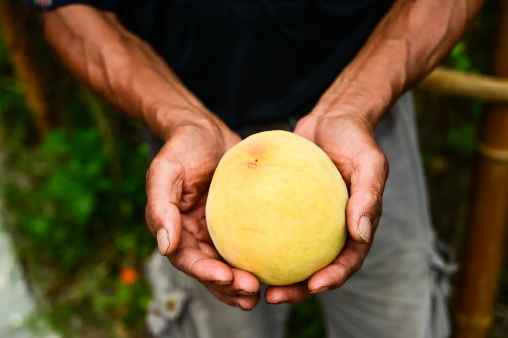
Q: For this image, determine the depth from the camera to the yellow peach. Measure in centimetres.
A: 54.2 cm
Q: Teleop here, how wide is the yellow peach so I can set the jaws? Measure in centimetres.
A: 11.1 cm
